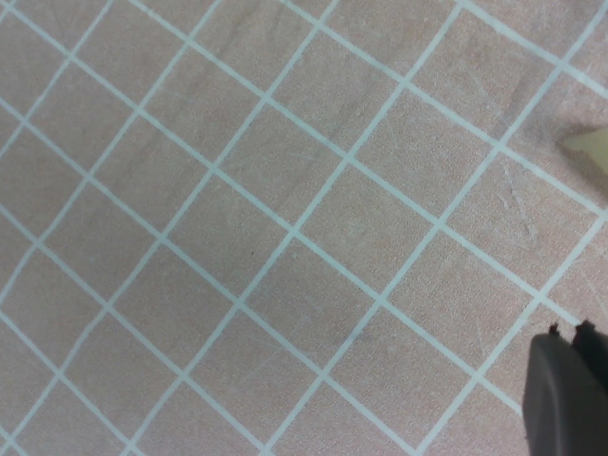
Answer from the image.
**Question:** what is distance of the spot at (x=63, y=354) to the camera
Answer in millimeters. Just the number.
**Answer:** 276

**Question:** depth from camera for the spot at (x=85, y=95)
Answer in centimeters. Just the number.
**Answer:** 29.1

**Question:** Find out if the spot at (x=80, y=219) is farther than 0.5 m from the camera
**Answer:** no

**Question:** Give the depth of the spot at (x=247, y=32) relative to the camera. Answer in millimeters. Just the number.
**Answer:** 272

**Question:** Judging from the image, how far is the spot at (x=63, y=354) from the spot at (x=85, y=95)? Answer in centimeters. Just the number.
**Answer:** 12.5

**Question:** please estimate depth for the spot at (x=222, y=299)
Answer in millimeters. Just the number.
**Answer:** 258

